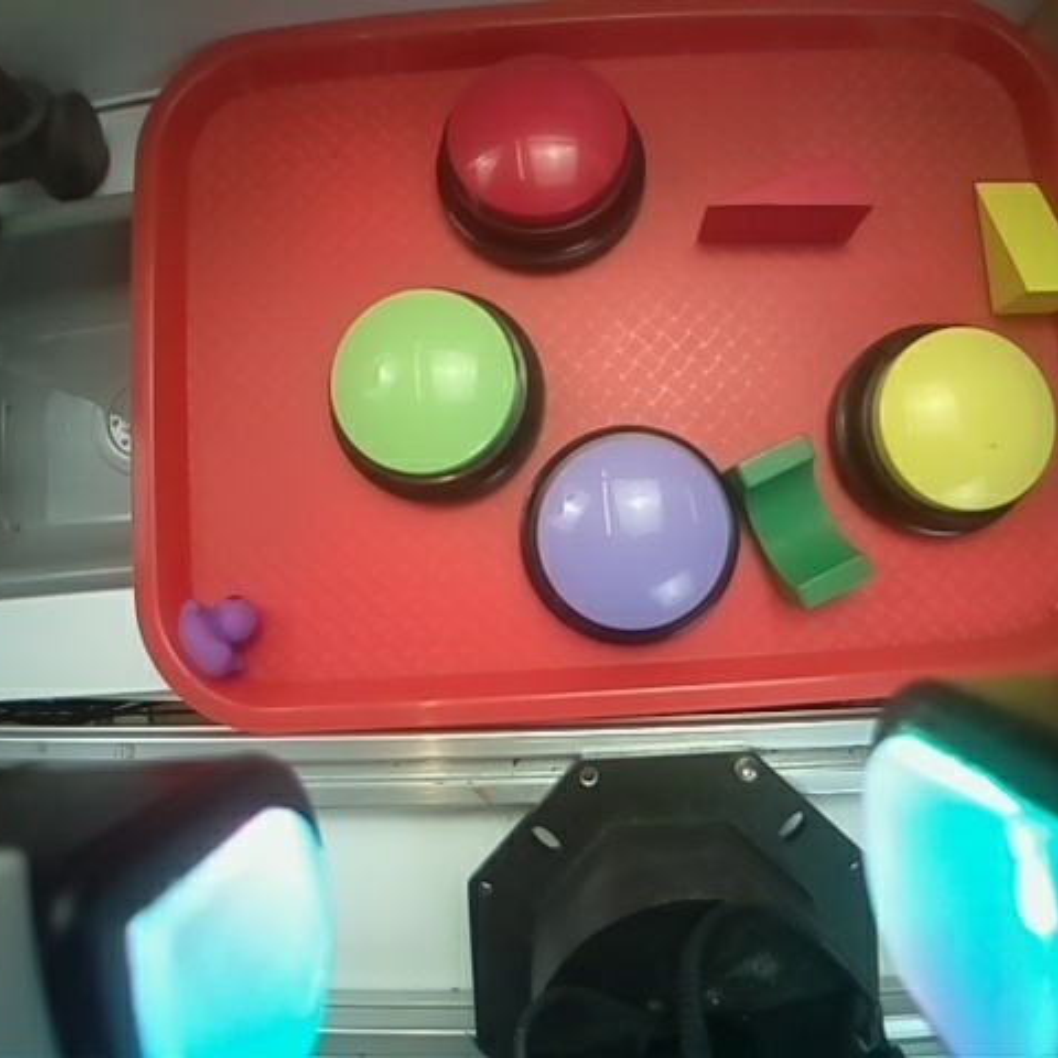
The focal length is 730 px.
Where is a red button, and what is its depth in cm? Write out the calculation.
Position in the image: (536, 131)
Edge pixels: (451, 119), (622, 161)
Apparent span = √((622 − 451)² + (161 − 119)²) = 176 px
Real span ≈ 7.3 cm
Distance = focal length × real span / apparent span = 730 × 7.3 / 176 = 30.3 cm
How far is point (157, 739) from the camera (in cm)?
30.2
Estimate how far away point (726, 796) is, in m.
0.275
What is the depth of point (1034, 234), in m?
0.298
